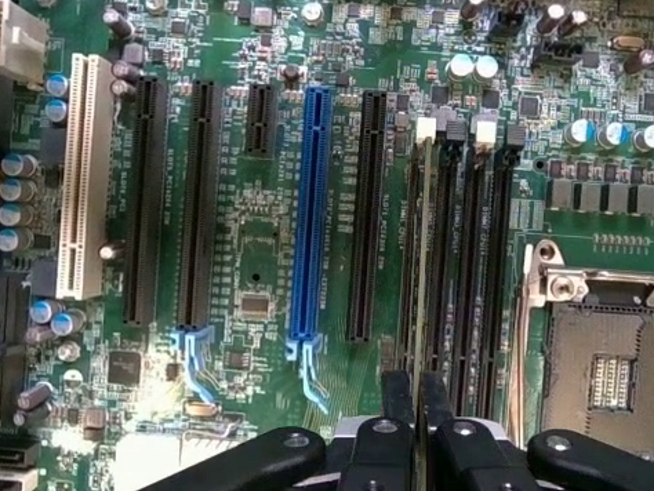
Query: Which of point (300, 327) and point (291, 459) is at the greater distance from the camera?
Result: point (300, 327)
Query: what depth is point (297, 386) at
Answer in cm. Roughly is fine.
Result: ~20cm
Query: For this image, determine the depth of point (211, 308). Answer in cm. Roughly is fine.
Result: ~20cm
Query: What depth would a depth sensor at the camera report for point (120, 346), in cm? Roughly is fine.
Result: ~21cm
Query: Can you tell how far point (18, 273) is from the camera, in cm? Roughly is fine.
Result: ~20cm
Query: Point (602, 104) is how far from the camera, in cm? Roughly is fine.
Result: ~19cm
